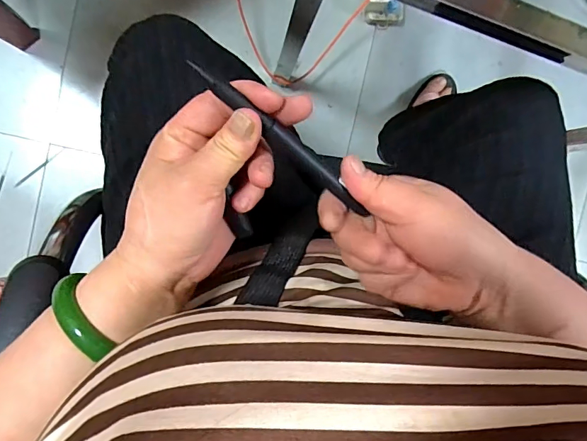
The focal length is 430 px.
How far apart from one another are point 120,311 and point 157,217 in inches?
2.22

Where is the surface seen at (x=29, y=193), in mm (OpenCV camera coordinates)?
(-531, -53, 854)

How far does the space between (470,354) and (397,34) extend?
2.972ft

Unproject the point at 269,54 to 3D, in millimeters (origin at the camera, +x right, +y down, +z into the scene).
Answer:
(-50, -346, 889)

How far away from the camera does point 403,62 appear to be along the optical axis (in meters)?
0.94

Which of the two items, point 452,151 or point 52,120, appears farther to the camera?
point 52,120

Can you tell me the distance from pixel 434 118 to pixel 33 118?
0.77 m

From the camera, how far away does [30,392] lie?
0.22m

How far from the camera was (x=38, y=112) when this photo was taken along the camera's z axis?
0.84 metres

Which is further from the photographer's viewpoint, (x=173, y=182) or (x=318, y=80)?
(x=318, y=80)

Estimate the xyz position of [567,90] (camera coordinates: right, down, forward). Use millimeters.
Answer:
(682, -324, 1060)

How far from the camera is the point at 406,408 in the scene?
0.494 ft

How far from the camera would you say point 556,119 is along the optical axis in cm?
46.9

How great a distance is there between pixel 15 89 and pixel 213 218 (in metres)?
0.83

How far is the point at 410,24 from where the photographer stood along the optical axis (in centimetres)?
92.9

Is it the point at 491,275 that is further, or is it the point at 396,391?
the point at 491,275

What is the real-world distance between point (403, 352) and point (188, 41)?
354 mm

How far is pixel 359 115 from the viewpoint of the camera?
93.8 centimetres

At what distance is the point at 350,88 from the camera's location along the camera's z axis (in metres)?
0.93

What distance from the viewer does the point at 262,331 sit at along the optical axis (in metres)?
0.17

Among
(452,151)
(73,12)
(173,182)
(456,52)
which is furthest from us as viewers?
(456,52)

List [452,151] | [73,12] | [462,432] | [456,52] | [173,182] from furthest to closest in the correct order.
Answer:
[456,52] → [73,12] → [452,151] → [173,182] → [462,432]

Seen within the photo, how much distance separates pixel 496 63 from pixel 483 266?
0.90m
